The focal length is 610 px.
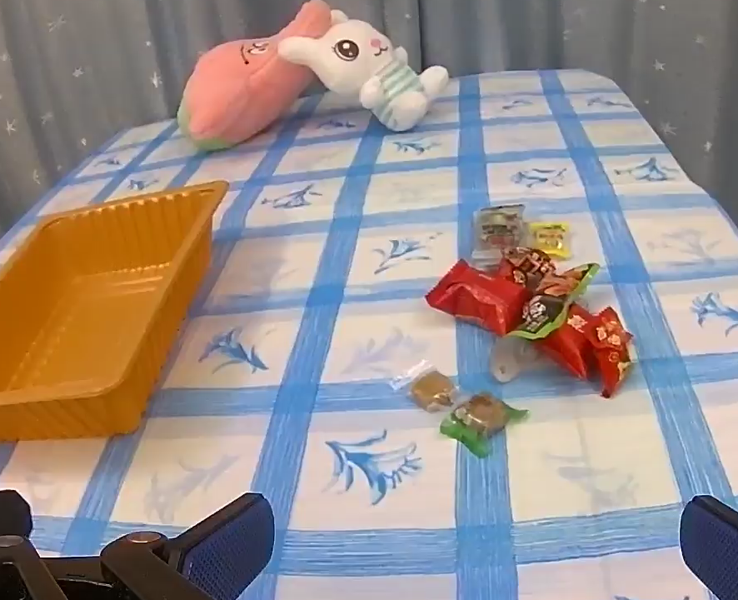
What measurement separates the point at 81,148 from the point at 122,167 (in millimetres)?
349

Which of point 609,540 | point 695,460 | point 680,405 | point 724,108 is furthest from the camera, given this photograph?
point 724,108

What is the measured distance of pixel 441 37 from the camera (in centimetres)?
92.2

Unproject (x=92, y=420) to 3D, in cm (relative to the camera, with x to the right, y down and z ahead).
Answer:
(-18.9, 7.5, 38.4)

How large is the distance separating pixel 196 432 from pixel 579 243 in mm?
329

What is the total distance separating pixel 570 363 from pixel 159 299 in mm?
268

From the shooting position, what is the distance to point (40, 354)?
50.3cm

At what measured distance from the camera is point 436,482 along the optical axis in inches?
12.84

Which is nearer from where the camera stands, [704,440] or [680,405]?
[704,440]

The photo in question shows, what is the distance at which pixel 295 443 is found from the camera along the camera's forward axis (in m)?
0.369

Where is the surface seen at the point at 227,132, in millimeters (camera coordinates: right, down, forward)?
(-183, -212, 759)

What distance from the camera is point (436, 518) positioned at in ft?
1.003

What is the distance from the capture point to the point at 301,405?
0.395 m

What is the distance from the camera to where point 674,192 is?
1.738ft

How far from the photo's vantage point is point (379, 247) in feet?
1.763

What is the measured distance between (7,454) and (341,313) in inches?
11.15

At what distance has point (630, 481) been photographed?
29.7 cm

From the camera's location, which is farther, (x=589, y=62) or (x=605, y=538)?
(x=589, y=62)

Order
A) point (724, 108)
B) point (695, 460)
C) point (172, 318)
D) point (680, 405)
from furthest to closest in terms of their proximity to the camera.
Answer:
point (724, 108) → point (172, 318) → point (680, 405) → point (695, 460)

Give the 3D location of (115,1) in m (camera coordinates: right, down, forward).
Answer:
(-0.452, -0.509, 0.919)

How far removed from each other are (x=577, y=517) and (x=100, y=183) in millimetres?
765

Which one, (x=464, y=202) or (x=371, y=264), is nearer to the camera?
(x=371, y=264)

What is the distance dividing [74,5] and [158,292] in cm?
82.4
